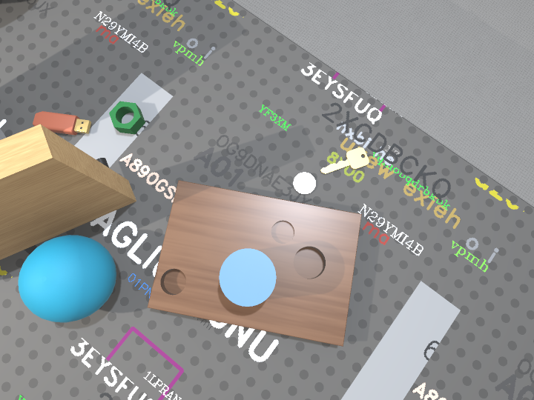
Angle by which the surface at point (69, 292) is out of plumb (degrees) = 55
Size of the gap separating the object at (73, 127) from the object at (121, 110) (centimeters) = 2.1
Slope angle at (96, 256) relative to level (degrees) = 65
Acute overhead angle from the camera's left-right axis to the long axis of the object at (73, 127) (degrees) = 8
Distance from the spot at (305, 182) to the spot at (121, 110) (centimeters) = 18.5
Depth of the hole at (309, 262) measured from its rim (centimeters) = 1.0
